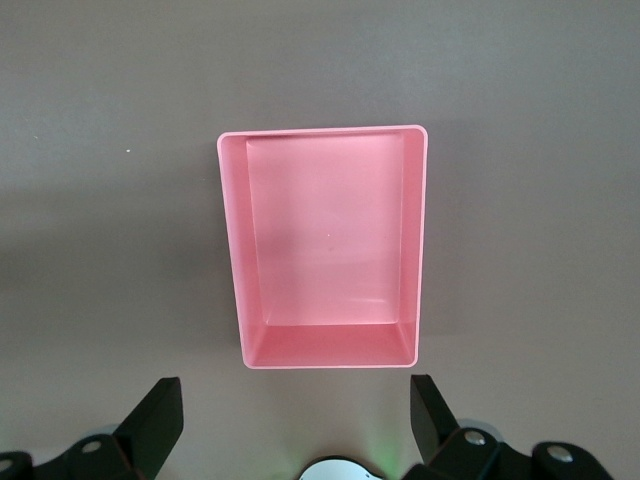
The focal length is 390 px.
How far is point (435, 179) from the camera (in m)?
0.545
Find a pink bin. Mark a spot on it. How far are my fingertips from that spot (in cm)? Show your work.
Where the fingertips would meet: pixel (296, 382), depth ≈ 16.4 cm
Pink bin: pixel (325, 230), depth ≈ 57.7 cm
Forward = object depth − fingertip depth = 57.7 − 16.4 = 41.3 cm
Right of the fingertips ≈ 1.6 cm
Down from the fingertips ≈ -7.6 cm
Total distance = √(forward² + right² + down²) = √(41.3² + 1.6² + (-7.6)²) = 42.0 cm
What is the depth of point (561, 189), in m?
0.542
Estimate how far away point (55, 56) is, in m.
0.513
